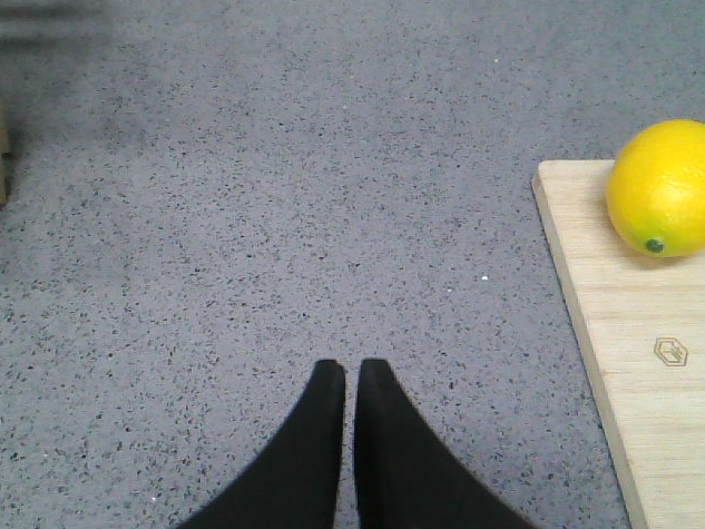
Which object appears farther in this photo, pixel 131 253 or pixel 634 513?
pixel 131 253

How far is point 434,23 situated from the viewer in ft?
1.558

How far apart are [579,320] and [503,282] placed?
0.155 ft

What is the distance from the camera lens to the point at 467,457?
27.8 cm

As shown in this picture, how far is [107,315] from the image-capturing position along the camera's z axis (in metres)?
0.314

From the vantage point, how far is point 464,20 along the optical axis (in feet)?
1.571

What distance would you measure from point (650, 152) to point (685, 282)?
0.080m

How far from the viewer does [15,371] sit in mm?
295

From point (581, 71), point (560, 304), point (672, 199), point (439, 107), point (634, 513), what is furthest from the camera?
point (581, 71)

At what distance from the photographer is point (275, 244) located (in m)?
0.344

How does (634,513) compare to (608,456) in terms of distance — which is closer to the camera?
(634,513)

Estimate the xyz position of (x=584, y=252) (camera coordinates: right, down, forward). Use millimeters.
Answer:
(136, -7, 324)

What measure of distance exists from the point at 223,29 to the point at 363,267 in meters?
0.264

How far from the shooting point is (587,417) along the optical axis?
0.953ft

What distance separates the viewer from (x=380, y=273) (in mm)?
334

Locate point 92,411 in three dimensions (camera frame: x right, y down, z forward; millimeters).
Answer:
(-132, 75, 285)

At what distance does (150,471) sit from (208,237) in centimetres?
13.8

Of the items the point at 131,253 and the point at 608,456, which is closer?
the point at 608,456

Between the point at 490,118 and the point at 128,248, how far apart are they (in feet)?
0.891

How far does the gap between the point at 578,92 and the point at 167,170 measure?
1.038 ft

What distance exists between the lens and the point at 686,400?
27.8cm

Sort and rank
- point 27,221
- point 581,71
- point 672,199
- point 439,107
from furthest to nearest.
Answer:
point 581,71 → point 439,107 → point 27,221 → point 672,199

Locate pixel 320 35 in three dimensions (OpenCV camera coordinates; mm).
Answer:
(-27, -195, 461)
